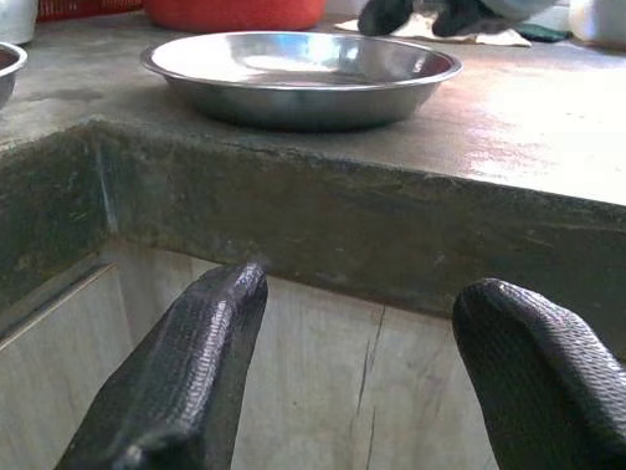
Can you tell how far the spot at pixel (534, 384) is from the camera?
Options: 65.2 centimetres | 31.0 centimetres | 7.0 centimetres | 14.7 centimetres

7.0 centimetres

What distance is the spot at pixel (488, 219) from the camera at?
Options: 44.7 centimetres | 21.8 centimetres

21.8 centimetres

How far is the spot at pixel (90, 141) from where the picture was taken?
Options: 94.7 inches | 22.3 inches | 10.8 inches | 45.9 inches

10.8 inches

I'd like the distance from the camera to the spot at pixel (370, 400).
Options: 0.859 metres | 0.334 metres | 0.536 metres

0.334 metres

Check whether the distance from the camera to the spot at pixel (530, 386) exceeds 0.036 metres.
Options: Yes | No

Yes

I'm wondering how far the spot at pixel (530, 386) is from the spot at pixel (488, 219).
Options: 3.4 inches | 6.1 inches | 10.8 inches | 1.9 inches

6.1 inches

